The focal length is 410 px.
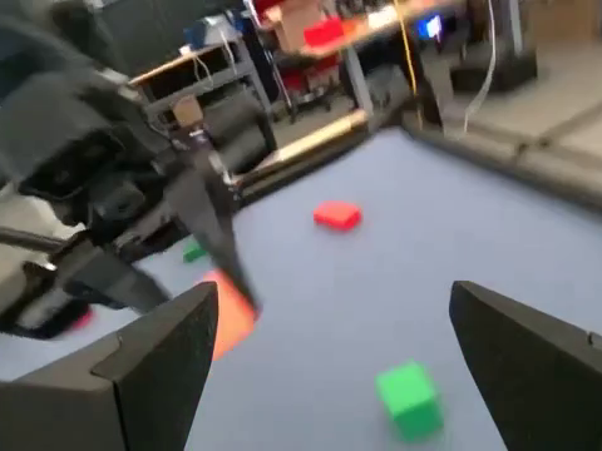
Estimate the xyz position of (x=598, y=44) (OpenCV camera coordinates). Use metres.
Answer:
(1.917, -1.167, 2.614)

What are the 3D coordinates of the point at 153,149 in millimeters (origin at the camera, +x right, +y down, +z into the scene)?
(-81, -41, 220)

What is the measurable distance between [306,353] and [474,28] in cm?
396.5

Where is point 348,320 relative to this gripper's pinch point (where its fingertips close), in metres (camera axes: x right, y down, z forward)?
(0.033, 0.065, 0.252)

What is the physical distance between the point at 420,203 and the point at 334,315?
17.8 cm

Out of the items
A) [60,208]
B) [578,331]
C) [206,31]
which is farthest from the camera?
[206,31]

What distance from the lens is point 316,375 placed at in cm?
32.5

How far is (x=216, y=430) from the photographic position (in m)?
0.315

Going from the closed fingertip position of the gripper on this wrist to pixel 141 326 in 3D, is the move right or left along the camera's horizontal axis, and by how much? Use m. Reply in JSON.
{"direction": "left", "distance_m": 0.039}

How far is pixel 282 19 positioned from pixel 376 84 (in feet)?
2.737

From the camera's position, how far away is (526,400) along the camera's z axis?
77 mm

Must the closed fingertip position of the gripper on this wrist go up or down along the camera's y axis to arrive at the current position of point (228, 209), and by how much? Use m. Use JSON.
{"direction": "up", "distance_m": 0.028}

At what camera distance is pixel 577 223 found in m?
0.355

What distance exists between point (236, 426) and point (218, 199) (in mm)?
191

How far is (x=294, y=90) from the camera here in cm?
369.4

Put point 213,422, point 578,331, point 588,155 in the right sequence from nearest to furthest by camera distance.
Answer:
point 578,331 → point 213,422 → point 588,155

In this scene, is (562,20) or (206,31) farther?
(206,31)

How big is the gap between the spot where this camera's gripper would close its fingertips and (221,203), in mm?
133

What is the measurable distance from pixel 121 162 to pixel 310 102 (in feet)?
12.107

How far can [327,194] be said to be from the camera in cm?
56.5

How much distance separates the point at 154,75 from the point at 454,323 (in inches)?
162.99

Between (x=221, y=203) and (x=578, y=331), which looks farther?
(x=221, y=203)

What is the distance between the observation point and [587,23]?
106.28 inches

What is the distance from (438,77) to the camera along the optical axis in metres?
3.254

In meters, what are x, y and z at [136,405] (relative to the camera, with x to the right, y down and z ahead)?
(-0.026, 0.028, 0.063)

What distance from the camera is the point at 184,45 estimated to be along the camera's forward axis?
3694 millimetres

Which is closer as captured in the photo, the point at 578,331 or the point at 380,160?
the point at 578,331
